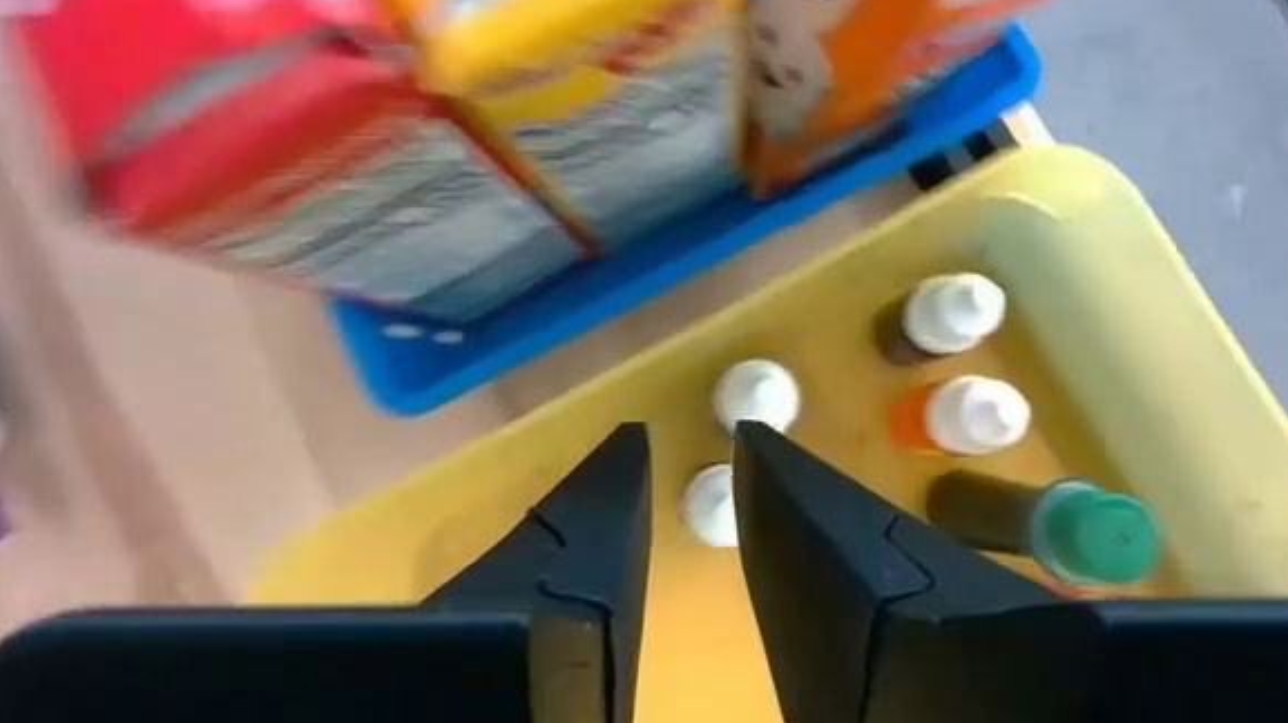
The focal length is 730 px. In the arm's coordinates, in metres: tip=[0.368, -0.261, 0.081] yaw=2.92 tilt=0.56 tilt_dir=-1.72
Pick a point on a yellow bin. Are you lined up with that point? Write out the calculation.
Yellow bin: at (1177, 320)
Going straight down, the gripper lands at: (687, 470)
Offset right in the image ≈ 0.091 m
Offset up in the image ≈ 0.028 m
Image right, in the arm's axes = (cos(yaw), sin(yaw)) = (cos(2.92), sin(2.92)) = (-0.976, 0.220)
Image up, in the arm's axes = (-sin(yaw), cos(yaw)) = (-0.220, -0.976)
Move = offset right × image right + offset up × image up = 0.091 × (-0.976, 0.220) + 0.028 × (-0.220, -0.976) = (-0.095, -0.007) m
Target = tip + move = (0.368, -0.261) + (-0.095, -0.007) = (0.273, -0.268) m
Length of the move = √((-0.095)² + (-0.007)²) = 0.095 m
Lined up (within 0.02 m)? 0.095 ≥ 0.02, so no
